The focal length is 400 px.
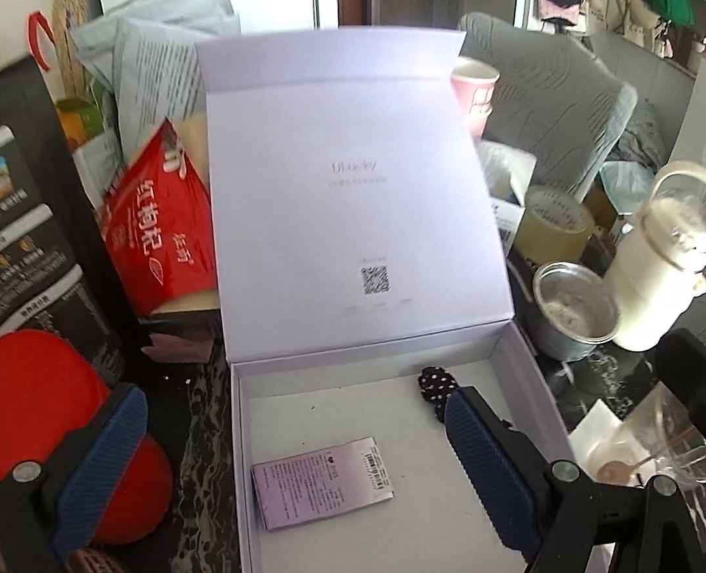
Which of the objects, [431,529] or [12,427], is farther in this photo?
[431,529]

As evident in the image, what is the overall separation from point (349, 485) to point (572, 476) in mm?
208

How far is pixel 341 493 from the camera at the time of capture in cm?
24.6

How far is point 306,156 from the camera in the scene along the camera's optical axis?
0.295m

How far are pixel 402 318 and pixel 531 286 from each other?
0.201m

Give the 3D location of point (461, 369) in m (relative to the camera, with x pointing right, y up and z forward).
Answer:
(0.095, -0.071, 0.333)

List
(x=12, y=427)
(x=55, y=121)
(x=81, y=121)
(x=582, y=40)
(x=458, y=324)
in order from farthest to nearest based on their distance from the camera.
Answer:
(x=582, y=40) > (x=81, y=121) > (x=458, y=324) > (x=55, y=121) > (x=12, y=427)

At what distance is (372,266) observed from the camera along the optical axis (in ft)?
0.951

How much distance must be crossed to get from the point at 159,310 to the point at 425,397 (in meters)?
0.217

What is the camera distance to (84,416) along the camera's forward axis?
150mm

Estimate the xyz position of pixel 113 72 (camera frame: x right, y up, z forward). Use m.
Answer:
(-0.268, 0.251, 0.353)

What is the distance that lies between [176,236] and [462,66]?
349 millimetres

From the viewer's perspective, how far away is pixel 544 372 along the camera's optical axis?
1.113 feet

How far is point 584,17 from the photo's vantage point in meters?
1.314

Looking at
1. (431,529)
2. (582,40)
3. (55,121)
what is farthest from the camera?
(582,40)

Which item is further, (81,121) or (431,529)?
(81,121)

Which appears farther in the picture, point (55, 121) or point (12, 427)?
point (55, 121)

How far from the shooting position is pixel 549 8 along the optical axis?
129.1 cm

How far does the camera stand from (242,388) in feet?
0.939

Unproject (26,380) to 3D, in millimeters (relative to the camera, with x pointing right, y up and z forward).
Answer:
(-154, -48, 141)

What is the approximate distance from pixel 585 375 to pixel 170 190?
0.407 metres

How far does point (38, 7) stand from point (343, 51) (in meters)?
0.608

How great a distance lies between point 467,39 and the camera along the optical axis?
2.215ft
